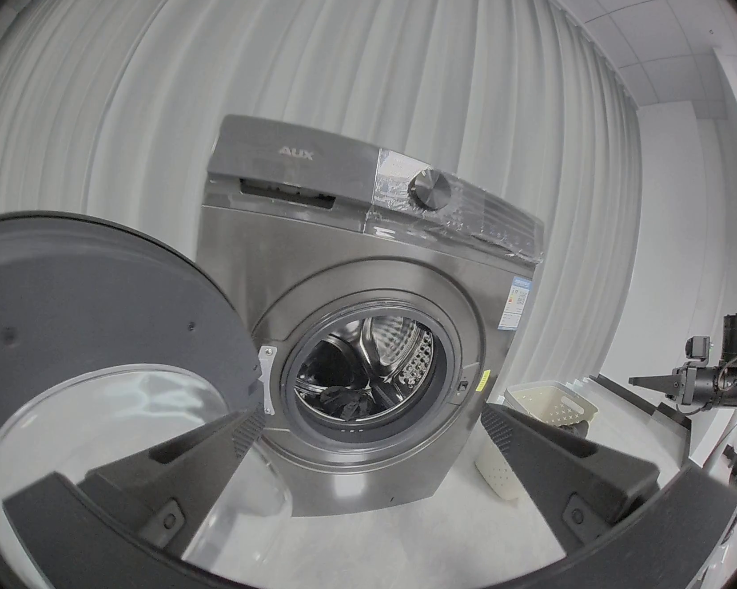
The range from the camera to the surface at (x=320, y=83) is 610 mm.
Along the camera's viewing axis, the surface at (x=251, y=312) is 298 mm out.
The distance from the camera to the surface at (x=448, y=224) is 324 mm.
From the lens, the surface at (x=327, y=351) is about 673 mm away.
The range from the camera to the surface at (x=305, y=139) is 253 mm.
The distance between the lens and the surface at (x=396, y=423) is 472 mm.
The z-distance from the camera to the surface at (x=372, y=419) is 501 mm.
